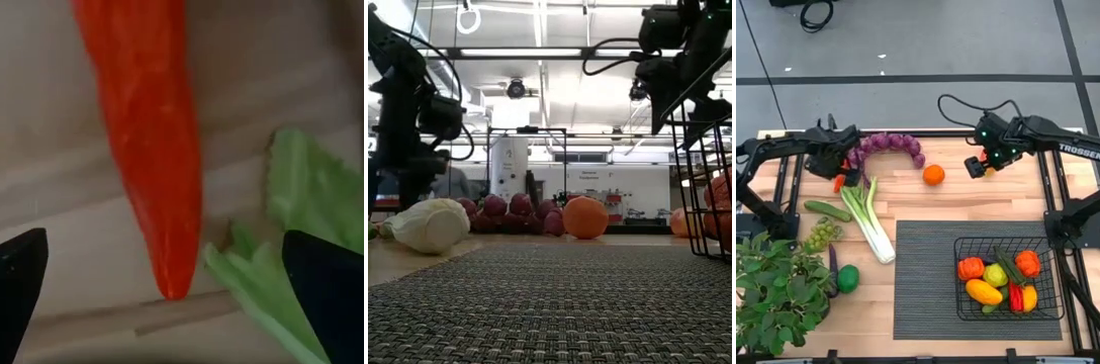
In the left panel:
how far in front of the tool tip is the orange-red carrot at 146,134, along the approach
1.1 centimetres

